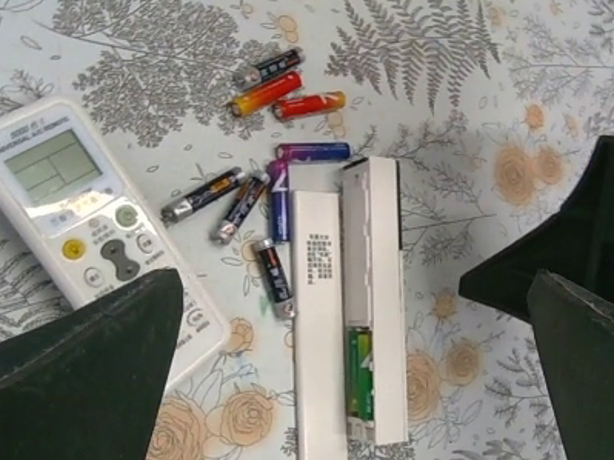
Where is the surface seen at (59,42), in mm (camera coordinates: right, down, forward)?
(-112, -85, 282)

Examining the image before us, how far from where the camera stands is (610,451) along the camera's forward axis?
0.100m

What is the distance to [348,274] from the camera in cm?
32.8

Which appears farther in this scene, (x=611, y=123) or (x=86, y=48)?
(x=611, y=123)

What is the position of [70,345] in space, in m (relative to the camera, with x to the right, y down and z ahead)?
(-0.037, 0.018, 0.100)

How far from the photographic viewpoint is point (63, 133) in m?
0.256

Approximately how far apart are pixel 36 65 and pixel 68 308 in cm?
10.8

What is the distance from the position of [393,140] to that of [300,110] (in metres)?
0.070

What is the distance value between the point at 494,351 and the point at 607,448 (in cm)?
29.9

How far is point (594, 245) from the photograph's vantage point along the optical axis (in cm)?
26.5

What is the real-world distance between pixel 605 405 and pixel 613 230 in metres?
0.181

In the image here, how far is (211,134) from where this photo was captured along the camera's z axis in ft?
1.024

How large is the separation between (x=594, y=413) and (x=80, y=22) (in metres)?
0.273

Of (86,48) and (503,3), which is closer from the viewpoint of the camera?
(86,48)

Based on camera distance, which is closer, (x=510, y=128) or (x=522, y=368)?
(x=522, y=368)

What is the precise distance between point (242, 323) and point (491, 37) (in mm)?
282

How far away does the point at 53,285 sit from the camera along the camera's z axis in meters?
0.267

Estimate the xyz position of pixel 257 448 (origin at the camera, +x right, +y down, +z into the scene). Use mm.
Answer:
(-24, 107, 301)

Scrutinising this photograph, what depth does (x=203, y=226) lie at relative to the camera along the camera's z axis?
303 millimetres

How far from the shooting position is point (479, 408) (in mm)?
376

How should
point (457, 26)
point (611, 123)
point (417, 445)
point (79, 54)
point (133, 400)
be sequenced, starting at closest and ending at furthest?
point (133, 400) < point (79, 54) < point (417, 445) < point (457, 26) < point (611, 123)

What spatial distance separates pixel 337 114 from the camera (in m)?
0.353

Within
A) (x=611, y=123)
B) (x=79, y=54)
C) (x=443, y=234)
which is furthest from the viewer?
(x=611, y=123)
